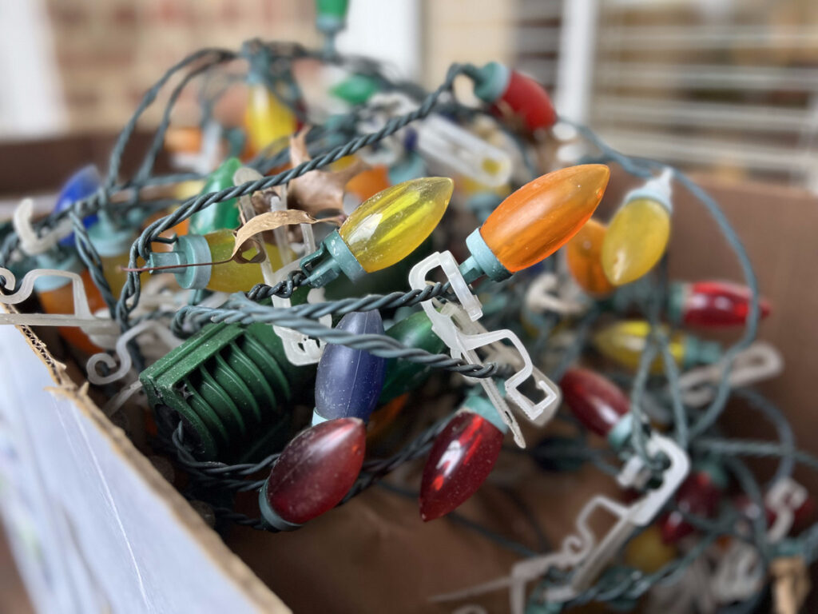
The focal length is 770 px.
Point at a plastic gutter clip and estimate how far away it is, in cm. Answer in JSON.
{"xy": [287, 336], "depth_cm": 23.3}
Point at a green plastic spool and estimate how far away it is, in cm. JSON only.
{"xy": [226, 390], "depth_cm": 23.2}
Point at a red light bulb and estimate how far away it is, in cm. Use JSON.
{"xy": [461, 459], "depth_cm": 23.8}
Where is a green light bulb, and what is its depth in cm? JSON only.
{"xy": [381, 231], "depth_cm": 21.7}
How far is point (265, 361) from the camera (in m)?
0.24
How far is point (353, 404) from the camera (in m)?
0.22
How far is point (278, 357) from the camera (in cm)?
24.2
